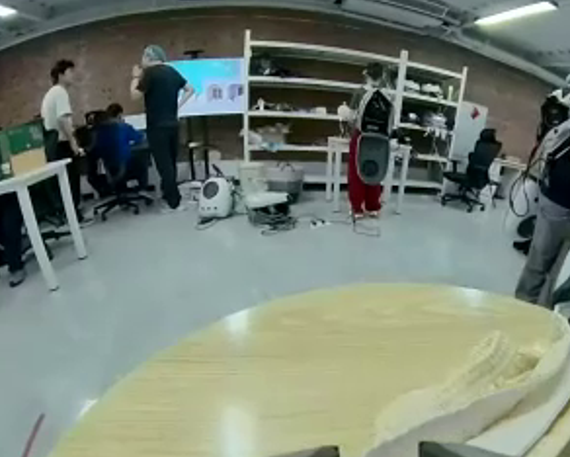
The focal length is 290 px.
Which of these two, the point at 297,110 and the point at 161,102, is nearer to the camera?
the point at 161,102

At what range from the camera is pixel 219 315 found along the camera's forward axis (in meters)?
1.56

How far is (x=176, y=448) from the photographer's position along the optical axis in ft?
0.54

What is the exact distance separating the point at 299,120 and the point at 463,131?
244.0 cm

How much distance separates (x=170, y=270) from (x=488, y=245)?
2.78 m

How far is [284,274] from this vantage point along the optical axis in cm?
194.3

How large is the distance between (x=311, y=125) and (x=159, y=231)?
241.6 centimetres

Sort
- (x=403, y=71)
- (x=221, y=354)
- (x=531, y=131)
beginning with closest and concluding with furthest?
(x=221, y=354)
(x=403, y=71)
(x=531, y=131)

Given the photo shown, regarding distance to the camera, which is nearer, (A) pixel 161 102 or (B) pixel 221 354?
(B) pixel 221 354

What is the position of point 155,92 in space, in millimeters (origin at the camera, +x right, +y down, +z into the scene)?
(-1312, -1359, 2968)

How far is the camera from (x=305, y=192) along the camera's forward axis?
13.190 feet

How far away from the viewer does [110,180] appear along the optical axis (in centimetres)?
326.9

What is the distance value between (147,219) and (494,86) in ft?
17.94

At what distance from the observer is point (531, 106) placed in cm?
419.4

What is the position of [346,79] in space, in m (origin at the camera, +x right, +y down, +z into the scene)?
(0.765, -2.141, 4.075)

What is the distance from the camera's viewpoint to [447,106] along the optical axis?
3940 millimetres

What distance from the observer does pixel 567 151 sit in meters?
0.95

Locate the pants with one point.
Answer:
(529,387)
